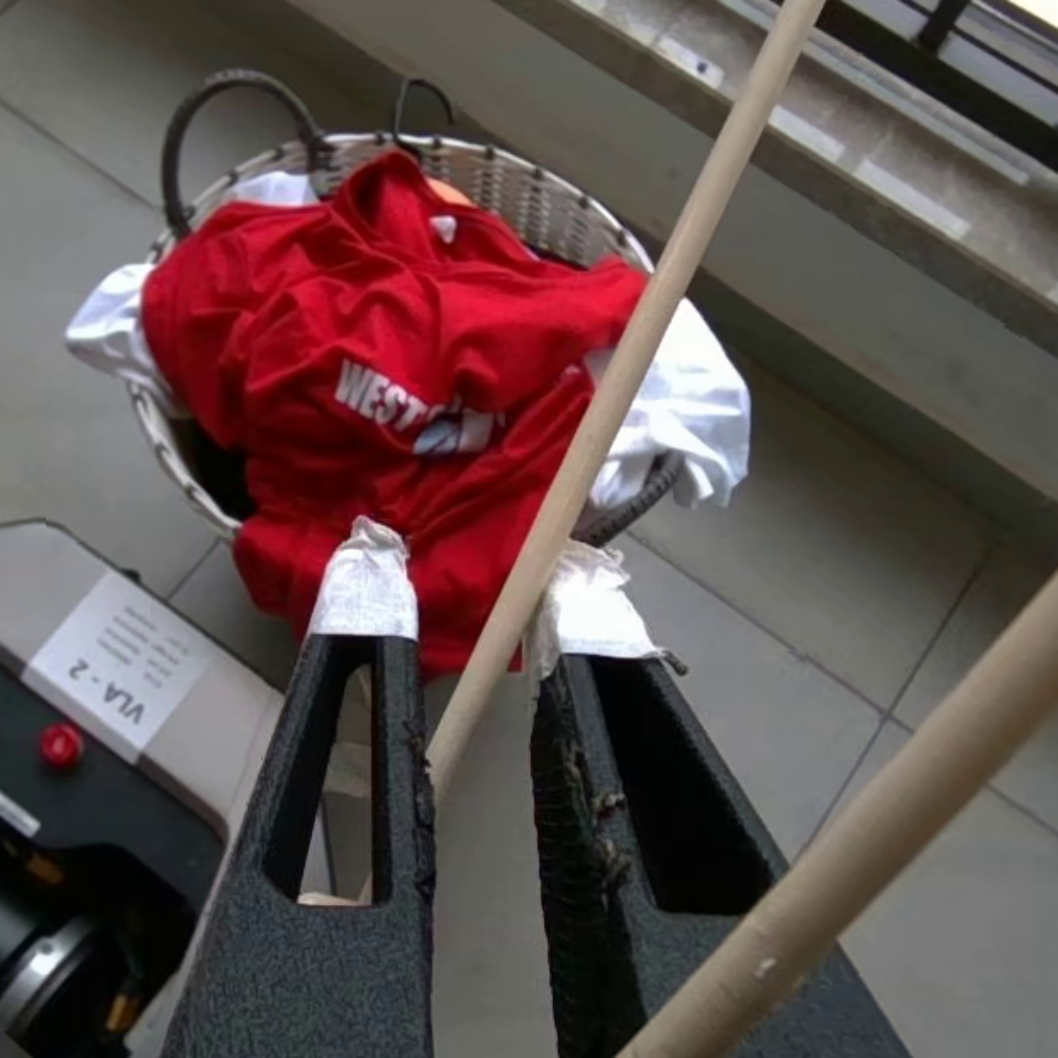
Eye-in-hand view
sensor-to-white label seen at [126, 658] distance - 753 millimeters
width across the white label seen at [126, 658] - 99 millimeters
the laundry basket seen at [555, 217] depth from viewpoint - 773 millimeters
